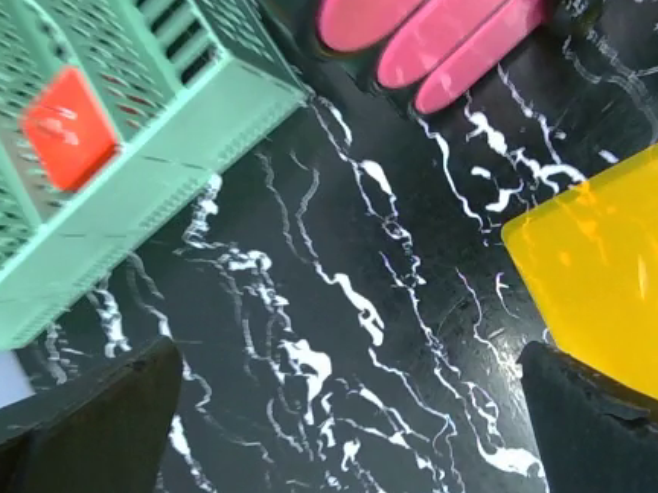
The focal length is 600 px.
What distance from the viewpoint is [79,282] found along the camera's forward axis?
453 mm

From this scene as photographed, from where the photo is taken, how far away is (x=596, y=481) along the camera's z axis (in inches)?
3.90

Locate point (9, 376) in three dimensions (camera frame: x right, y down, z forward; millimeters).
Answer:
(-266, 109, 503)

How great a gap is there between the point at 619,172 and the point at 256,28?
0.774ft

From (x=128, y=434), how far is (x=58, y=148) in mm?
324

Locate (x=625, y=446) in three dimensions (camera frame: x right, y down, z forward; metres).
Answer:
(0.046, 0.031, 0.088)

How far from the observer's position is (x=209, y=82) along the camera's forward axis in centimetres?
32.1

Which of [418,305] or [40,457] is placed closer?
[40,457]

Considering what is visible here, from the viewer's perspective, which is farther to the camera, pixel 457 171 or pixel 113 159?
pixel 113 159

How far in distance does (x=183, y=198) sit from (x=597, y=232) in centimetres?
27.2

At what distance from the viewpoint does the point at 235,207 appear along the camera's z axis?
1.362 ft

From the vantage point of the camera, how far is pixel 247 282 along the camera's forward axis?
1.351 ft

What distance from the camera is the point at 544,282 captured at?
0.330 m

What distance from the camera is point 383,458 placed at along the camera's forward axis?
372mm

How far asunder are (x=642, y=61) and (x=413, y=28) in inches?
5.80

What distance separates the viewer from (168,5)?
43.2cm

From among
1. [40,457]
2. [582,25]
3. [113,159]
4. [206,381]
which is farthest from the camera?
[206,381]

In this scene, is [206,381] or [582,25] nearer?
[582,25]

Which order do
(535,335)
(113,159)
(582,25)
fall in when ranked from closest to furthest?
(582,25)
(535,335)
(113,159)

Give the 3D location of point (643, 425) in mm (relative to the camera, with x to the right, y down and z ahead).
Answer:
(48, 27, 86)

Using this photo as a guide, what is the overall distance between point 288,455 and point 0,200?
0.307 meters

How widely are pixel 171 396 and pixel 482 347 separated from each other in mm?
242

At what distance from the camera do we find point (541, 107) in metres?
0.330
